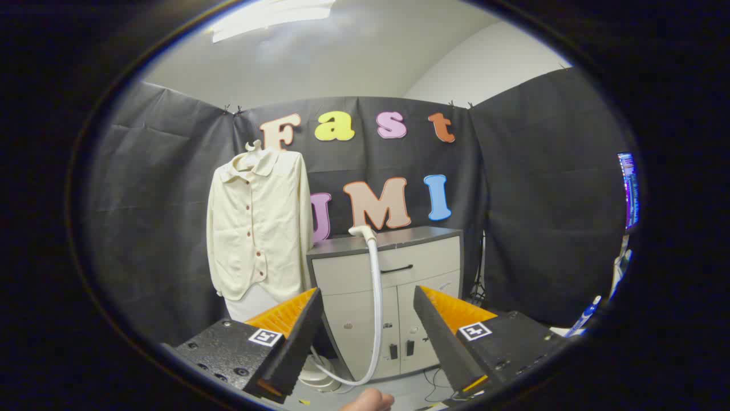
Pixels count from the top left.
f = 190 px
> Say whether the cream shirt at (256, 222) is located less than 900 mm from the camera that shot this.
yes
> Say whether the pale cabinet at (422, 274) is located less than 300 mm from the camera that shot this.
no
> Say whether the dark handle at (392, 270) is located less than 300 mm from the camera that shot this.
no
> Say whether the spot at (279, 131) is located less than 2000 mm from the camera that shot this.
yes
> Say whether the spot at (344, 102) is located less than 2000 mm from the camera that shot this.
yes
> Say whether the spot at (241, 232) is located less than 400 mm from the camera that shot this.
no
